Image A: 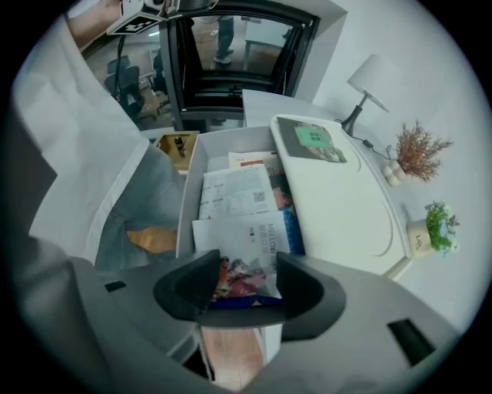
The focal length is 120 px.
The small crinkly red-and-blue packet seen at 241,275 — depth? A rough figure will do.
9 cm
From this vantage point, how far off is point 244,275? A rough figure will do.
9 cm
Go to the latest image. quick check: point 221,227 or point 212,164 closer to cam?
Point 221,227
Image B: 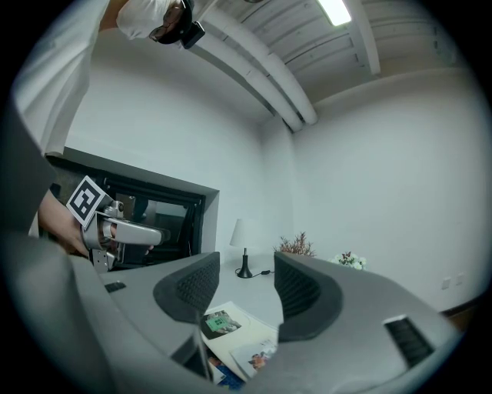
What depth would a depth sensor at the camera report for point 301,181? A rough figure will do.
129 cm
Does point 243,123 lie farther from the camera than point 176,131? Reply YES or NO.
YES
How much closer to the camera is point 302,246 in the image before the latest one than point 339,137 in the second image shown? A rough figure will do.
89 cm
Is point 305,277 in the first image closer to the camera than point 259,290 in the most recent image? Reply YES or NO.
YES
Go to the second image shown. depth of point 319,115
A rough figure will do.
118 cm
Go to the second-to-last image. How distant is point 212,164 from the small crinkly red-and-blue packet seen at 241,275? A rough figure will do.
17 cm
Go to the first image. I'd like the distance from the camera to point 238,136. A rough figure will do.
18 cm
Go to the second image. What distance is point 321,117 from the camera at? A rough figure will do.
116 cm
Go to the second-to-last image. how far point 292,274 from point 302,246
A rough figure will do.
4 cm
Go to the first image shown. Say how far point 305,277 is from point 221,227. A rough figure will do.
8 cm
